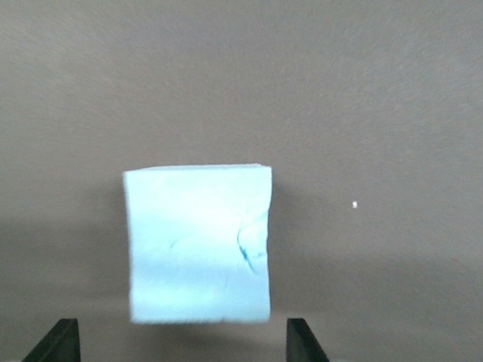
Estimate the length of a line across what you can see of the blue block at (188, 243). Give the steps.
Actual size ~ 6.1 cm
Endpoints: (130, 245), (265, 242)
Size in pixels = sqrt((265 - 130)**2 + (245 - 242)**2) = 135 px
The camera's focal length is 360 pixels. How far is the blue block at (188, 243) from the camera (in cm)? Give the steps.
Distance = focal length * actual size / size in pixels = 360 * 6.1 / 135 = 16.3 cm
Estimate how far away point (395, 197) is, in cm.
19.4
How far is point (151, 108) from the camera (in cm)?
19.3
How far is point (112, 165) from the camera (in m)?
0.198
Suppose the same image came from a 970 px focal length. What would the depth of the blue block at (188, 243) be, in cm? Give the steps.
Distance = focal length * actual size / size in pixels = 970 * 6.1 / 135 = 43.8 cm
